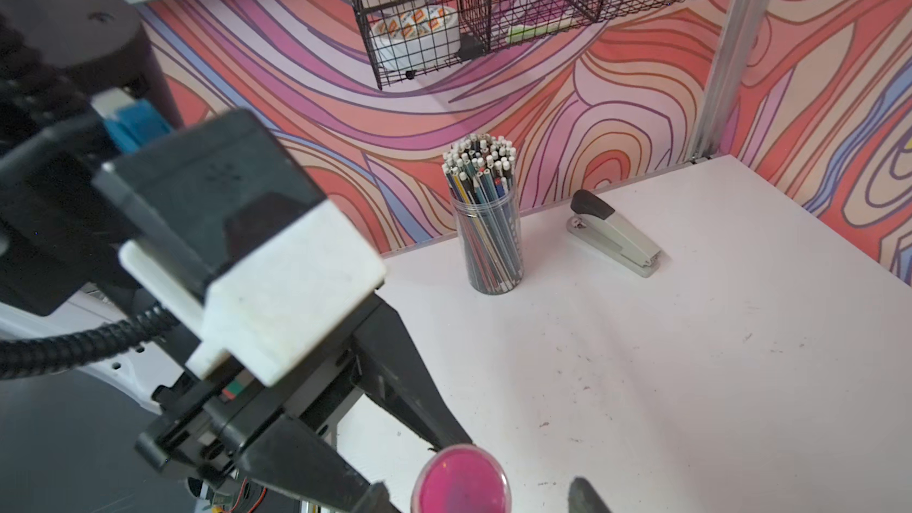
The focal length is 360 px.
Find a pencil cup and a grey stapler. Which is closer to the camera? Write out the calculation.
Pencil cup: at (486, 223), depth ≈ 44.1 cm
Grey stapler: at (598, 225), depth ≈ 53.0 cm
Compare the depths: 44.1 < 53.0
Closer: pencil cup
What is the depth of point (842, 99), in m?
0.47
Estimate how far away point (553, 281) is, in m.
0.53
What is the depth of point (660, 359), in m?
0.43
